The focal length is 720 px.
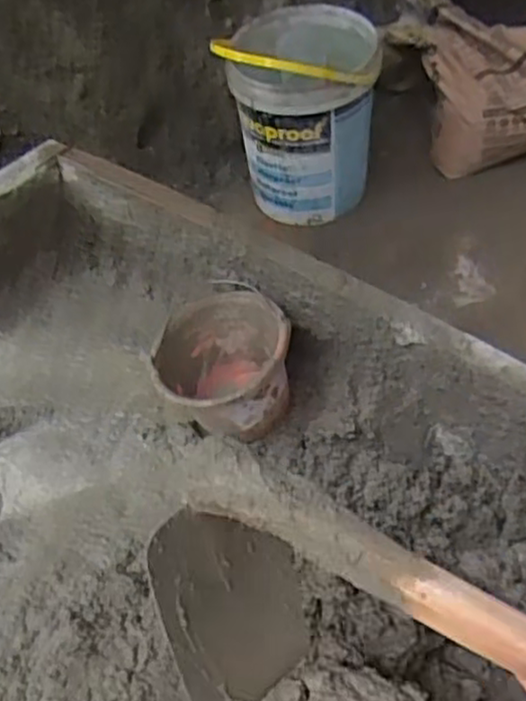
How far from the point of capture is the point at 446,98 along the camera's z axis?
164.7 cm

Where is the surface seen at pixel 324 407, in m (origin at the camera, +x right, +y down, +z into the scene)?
(0.098, 0.092, 1.167)

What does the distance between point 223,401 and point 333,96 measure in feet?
2.165

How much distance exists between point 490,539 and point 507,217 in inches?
31.55

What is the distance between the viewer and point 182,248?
1324 millimetres

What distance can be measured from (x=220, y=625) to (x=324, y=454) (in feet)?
1.650

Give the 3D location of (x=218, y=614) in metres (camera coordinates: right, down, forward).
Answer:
(-0.041, 0.242, 0.654)

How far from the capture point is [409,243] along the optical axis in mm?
1572

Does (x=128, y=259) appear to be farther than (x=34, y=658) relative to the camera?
Yes

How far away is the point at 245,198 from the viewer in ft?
5.791

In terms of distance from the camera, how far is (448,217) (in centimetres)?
161.5

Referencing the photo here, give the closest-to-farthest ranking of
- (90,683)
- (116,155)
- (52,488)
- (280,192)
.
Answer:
(90,683) < (52,488) < (280,192) < (116,155)

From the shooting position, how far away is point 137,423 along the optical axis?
1250mm

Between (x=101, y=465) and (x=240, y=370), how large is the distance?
0.961ft

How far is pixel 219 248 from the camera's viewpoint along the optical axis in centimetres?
125.0

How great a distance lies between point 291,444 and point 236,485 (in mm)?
586

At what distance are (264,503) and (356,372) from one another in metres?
0.616

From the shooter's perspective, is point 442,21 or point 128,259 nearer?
point 128,259

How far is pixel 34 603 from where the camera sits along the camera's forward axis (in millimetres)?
1018

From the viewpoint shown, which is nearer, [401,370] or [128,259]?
[401,370]

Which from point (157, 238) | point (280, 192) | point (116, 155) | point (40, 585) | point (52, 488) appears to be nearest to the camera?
point (40, 585)

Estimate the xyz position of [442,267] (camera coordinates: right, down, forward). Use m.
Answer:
(0.374, -0.172, 1.528)

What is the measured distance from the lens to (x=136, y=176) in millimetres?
1334
